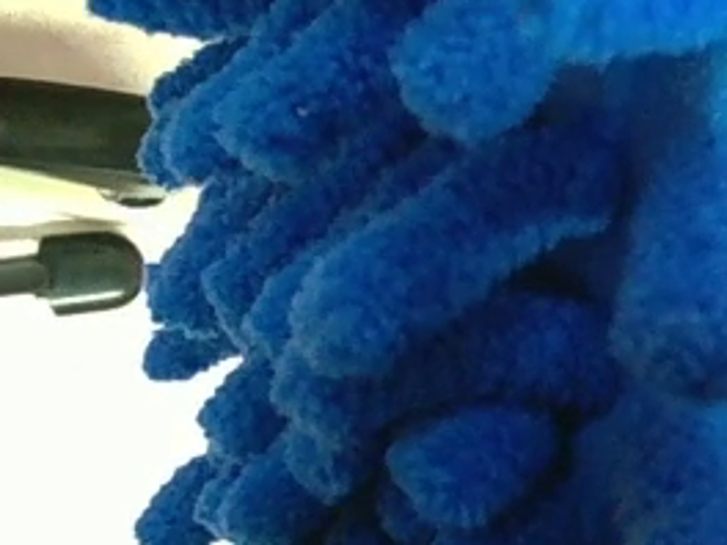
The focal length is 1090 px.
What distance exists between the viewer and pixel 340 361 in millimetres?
70

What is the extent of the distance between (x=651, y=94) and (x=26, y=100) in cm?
30.0

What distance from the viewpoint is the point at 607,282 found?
0.073 m

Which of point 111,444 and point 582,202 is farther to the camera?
point 111,444

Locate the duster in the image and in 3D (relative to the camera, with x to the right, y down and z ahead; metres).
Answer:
(651, 265), at (0.018, -0.001, 0.066)

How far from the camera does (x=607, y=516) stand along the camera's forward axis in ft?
0.235

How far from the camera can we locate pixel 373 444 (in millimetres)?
78

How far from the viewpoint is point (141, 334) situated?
0.401 m

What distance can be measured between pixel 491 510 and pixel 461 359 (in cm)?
1.1

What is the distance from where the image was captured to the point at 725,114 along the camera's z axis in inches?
2.68

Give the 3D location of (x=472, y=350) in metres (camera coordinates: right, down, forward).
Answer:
(0.007, 0.005, 0.073)

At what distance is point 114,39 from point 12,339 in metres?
0.110

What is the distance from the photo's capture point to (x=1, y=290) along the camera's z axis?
37.4cm

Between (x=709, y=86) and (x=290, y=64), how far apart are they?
29 millimetres

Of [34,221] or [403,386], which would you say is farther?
[34,221]

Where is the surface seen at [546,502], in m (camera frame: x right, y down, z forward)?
(0.013, 0.016, 0.075)

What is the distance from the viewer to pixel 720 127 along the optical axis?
6.8 centimetres
